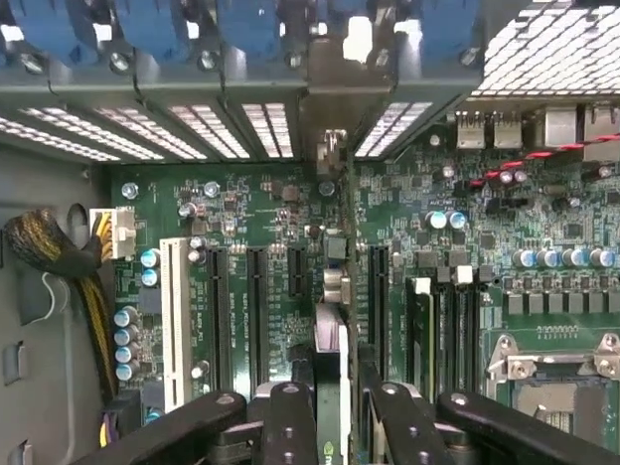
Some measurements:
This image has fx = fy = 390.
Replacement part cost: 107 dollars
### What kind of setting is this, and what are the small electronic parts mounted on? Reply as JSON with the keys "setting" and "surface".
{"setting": "inside an open computer case", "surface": "green circuit board"}

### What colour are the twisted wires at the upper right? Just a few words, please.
Red and black

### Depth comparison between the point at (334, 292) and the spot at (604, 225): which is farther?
the spot at (604, 225)

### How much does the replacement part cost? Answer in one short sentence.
The replacement part costs 107 dollars.

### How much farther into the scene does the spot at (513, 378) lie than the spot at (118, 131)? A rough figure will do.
66 mm

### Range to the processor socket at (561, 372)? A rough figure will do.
202 mm

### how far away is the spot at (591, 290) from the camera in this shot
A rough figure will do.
202 mm

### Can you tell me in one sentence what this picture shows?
It shows the inside of an open computer, with a circuit board full of slots and components and a black robotic gripper reaching in from the bottom.

